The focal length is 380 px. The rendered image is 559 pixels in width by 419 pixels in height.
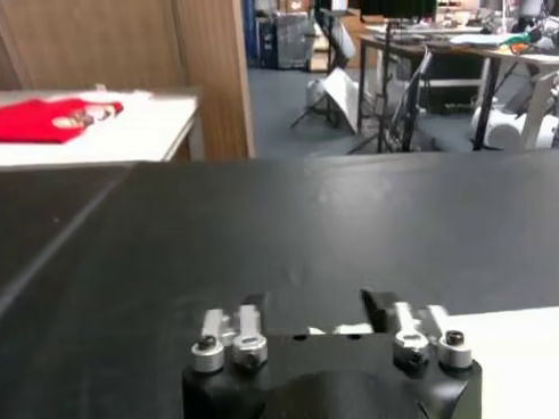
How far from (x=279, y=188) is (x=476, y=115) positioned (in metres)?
2.91

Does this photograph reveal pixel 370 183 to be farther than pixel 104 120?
No

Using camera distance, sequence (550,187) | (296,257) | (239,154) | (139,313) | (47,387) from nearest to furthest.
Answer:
(47,387), (139,313), (296,257), (550,187), (239,154)

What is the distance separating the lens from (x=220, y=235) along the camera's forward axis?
38.9cm

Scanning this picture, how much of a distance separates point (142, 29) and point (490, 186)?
1160 millimetres

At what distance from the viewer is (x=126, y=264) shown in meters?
0.35

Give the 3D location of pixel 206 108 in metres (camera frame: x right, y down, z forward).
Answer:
(-0.218, -0.304, 1.148)

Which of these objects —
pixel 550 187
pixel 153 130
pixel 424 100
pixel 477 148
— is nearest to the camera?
pixel 550 187

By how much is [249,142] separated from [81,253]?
68.7 cm

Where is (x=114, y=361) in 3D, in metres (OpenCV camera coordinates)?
(-0.112, 0.103, 0.260)

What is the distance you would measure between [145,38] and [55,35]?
251mm

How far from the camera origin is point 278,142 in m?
3.05

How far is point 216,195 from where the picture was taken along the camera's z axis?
1.525 feet

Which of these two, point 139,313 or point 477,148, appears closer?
point 139,313

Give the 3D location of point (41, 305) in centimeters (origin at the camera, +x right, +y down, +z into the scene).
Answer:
(-19.1, 7.8, 31.2)

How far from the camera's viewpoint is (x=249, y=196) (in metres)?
0.46

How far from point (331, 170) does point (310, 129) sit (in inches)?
113.88

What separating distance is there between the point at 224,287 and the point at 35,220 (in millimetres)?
257

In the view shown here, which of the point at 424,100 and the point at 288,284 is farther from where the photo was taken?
the point at 424,100

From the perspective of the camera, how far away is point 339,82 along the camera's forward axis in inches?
126.81

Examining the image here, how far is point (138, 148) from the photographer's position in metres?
0.65

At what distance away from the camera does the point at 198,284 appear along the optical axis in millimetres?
325

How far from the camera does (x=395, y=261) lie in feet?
1.11
